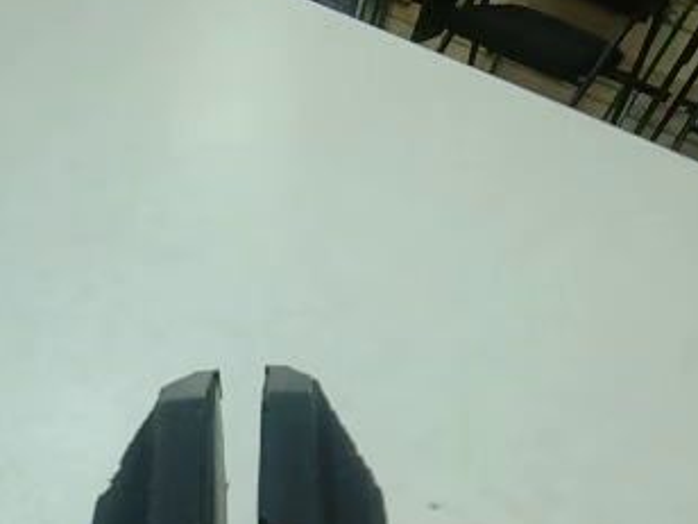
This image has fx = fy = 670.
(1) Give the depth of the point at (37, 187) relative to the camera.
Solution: 27.6 cm.
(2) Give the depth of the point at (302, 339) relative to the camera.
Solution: 24.0 cm.
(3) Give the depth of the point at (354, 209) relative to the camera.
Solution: 33.5 cm.
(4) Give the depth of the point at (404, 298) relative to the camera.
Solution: 28.2 cm.
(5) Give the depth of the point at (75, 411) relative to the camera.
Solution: 18.0 cm.
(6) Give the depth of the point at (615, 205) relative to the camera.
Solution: 42.6 cm.
